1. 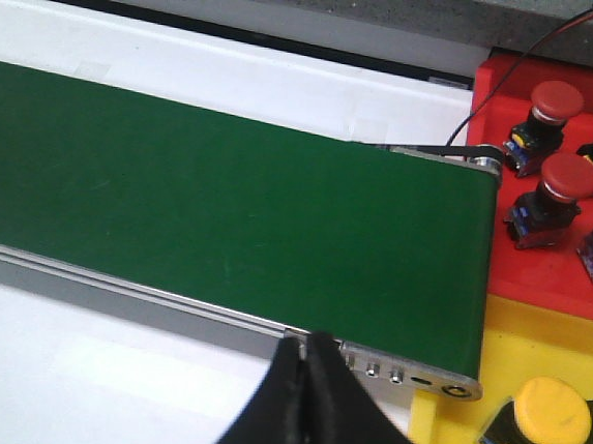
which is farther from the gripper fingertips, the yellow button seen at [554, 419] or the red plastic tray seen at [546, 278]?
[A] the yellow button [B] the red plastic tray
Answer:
B
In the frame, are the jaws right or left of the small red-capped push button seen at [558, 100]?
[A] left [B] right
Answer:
A
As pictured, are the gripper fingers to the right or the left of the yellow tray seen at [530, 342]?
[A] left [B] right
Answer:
A
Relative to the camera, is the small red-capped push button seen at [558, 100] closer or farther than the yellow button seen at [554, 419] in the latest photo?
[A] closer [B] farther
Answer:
B
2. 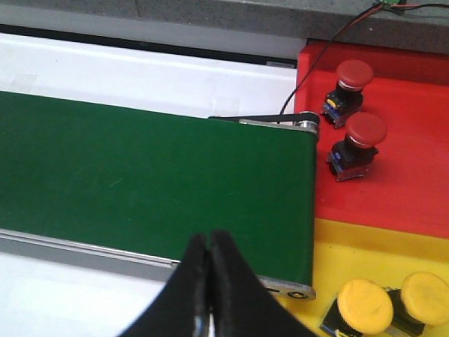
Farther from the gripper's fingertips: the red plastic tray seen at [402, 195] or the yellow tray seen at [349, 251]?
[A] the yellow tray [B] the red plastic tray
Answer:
B
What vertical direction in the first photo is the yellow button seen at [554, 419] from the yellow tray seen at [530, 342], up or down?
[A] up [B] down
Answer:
B
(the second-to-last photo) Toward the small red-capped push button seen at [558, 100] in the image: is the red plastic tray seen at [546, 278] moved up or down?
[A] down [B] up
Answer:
B
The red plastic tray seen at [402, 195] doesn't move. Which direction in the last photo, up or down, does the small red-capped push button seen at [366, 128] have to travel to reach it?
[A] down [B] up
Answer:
A
